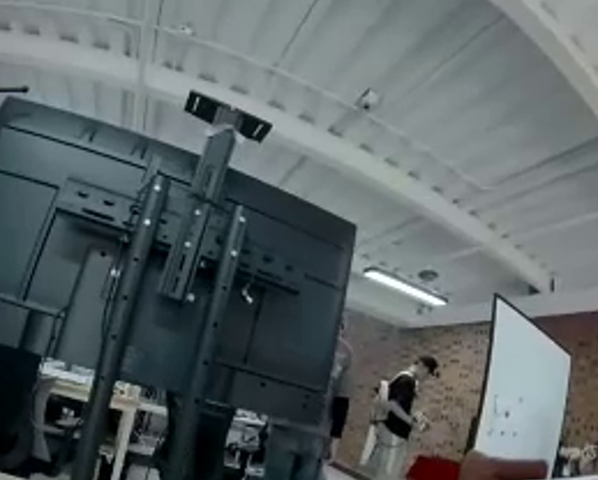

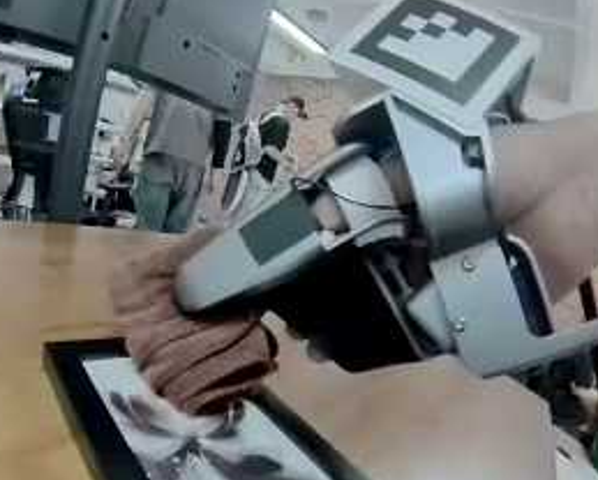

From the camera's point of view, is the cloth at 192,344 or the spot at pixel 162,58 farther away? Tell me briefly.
That's the spot at pixel 162,58.
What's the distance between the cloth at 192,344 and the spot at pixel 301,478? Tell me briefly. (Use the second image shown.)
Approximately 0.08 m.
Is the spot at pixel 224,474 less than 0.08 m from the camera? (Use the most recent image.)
No.
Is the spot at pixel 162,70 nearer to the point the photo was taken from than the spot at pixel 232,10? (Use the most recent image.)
Yes.
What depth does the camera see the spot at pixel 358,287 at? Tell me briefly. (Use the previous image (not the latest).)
It's about 4.29 m away.
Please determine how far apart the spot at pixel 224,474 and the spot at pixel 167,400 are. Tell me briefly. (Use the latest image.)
Somewhere around 0.05 m.
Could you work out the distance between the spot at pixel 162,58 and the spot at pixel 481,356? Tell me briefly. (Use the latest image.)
Around 0.65 m.
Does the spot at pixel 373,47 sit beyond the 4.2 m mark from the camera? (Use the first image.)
No.
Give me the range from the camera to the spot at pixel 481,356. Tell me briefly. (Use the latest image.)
The camera is 0.13 m from the spot at pixel 481,356.
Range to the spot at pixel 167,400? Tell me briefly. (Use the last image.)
Its depth is about 0.15 m.
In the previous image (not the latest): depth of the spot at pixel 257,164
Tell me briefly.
3.09 m.
